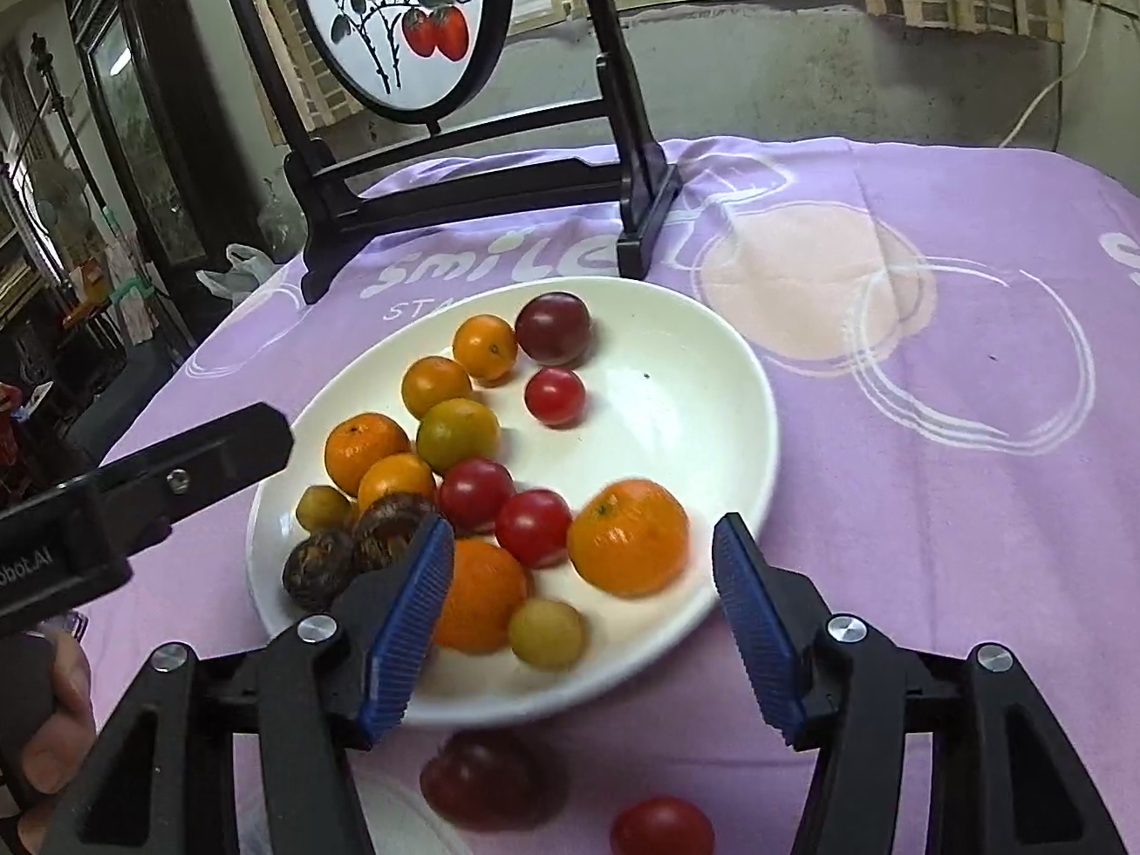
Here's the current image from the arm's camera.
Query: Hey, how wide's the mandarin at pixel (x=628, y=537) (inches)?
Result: Approximately 1.7 inches.
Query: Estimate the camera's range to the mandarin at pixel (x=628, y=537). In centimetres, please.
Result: The depth is 17.6 centimetres.
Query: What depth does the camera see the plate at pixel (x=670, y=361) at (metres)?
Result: About 0.274 metres from the camera.
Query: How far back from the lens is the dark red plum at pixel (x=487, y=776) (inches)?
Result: That's 5.1 inches.
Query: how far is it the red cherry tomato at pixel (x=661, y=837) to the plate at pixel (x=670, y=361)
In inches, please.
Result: Somewhere around 8.5 inches.
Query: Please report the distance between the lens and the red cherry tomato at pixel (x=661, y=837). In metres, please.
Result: The depth is 0.111 metres.
